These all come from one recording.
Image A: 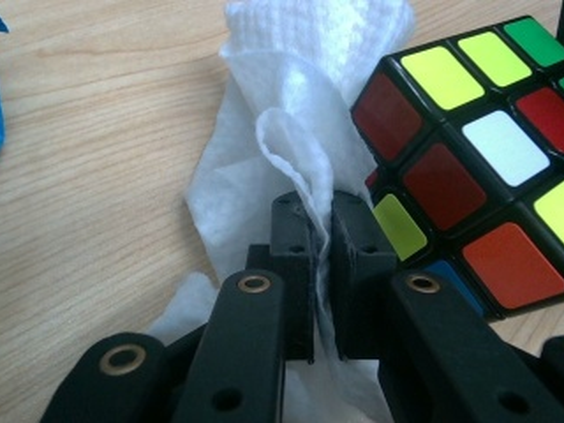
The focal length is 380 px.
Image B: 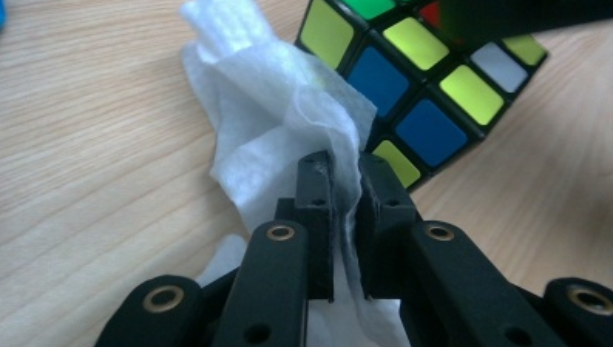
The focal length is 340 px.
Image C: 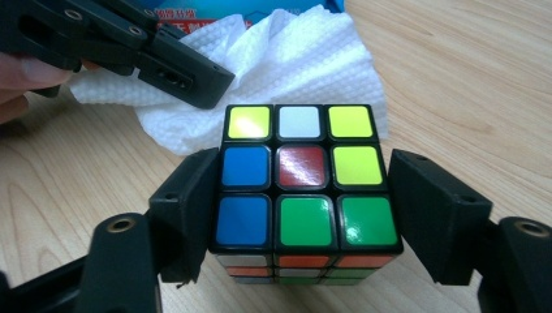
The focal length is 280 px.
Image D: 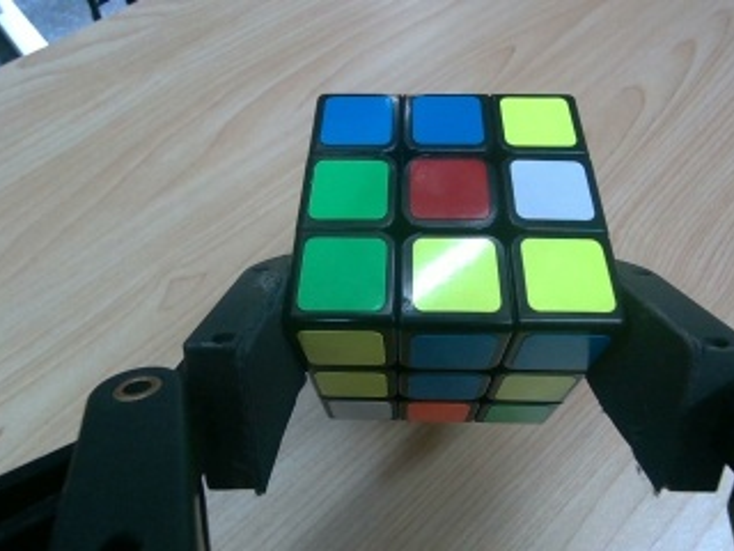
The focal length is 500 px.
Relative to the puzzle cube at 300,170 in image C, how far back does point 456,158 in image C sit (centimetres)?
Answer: Approximately 7.7 cm.
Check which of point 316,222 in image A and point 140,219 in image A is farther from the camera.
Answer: My answer is point 140,219 in image A.
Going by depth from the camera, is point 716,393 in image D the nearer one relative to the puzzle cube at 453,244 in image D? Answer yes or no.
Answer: Yes
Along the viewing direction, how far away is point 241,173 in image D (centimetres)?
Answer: The camera is 22.7 cm from point 241,173 in image D.
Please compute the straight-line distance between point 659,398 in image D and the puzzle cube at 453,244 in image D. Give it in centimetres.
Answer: Close to 4.1 cm.
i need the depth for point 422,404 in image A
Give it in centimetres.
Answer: 5.5 cm from the camera.
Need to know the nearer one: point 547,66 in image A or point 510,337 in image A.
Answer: Closer: point 547,66 in image A
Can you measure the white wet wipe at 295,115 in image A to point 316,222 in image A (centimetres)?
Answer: Estimated: 2.6 cm.
